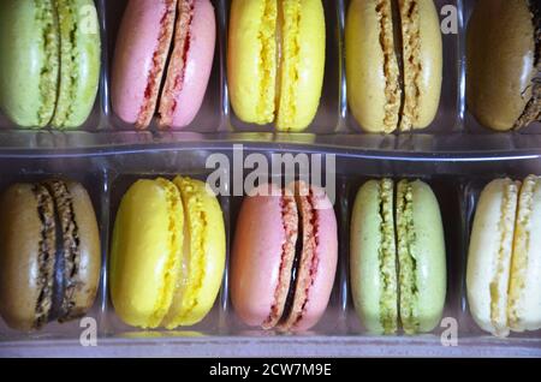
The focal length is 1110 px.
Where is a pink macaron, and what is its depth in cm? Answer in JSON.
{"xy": [284, 257], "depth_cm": 32.4}
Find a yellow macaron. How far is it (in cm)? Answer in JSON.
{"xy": [166, 254], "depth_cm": 31.8}
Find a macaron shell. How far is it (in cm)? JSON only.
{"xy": [492, 255], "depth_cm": 32.8}
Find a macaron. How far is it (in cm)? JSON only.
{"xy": [397, 257], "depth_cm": 33.1}
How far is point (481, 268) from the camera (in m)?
0.329
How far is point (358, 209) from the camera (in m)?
0.338
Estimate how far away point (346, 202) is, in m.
0.353
